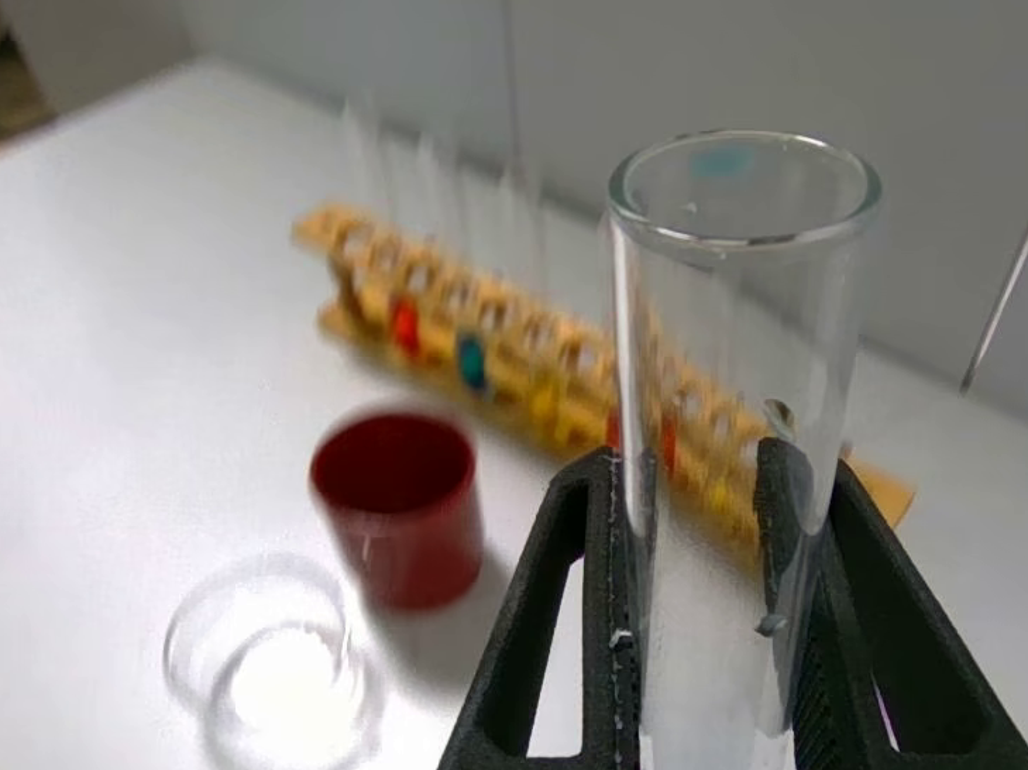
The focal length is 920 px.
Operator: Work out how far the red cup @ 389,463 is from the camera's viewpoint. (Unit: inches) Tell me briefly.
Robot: The camera sees the red cup @ 389,463 at a depth of 19.3 in.
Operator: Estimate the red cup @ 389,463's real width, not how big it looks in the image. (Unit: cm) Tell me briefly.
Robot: A gripper closing on the red cup @ 389,463 needs an opening of about 7.0 cm.
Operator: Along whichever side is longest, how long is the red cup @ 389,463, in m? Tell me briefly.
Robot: The overall length of the red cup @ 389,463 works out to 0.103 m.
